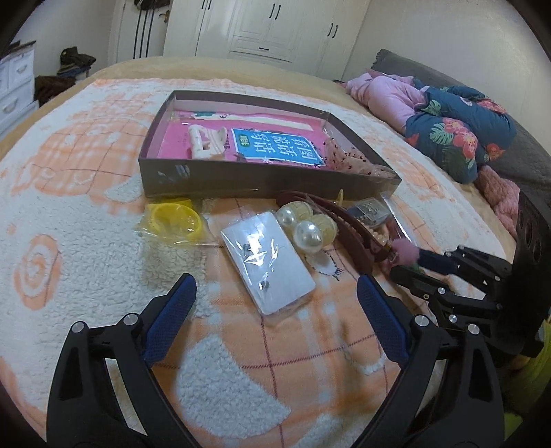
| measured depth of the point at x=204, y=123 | 280mm |
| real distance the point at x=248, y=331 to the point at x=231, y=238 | 60mm |
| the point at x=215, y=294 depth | 119mm |
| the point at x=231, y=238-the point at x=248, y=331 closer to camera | The point at x=248, y=331 |
